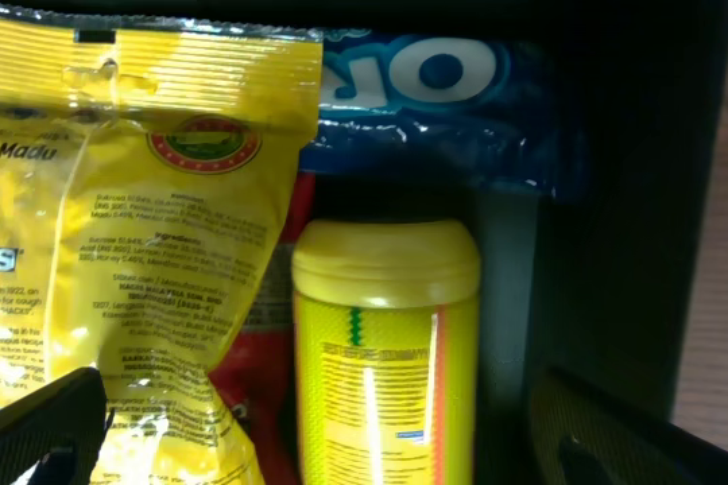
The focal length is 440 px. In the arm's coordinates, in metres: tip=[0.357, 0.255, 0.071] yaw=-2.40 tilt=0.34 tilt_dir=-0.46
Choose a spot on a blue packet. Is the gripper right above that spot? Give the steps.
Blue packet: at (442, 112)
Spot straight below the gripper: (321, 364)
Gap right in the picture ≈ 0.032 m
Gap up in the picture ≈ 0.067 m
Picture right, in the arm's axes = (cos(yaw), sin(yaw)) = (cos(-2.40), sin(-2.40)) = (-0.737, -0.675)
Picture up, in the arm's axes = (-sin(yaw), cos(yaw)) = (0.675, -0.737)
Move = gap right × picture right + gap up × picture up = 0.032 × (-0.737, -0.675) + 0.067 × (0.675, -0.737) = (0.022, -0.071) m
Target = tip + move = (0.357, 0.255) + (0.022, -0.071) = (0.379, 0.184) m
Length of the move = √(0.022² + (-0.071)²) = 0.074 m
Lined up (within 0.02 m)? 0.074 ≥ 0.02, so no
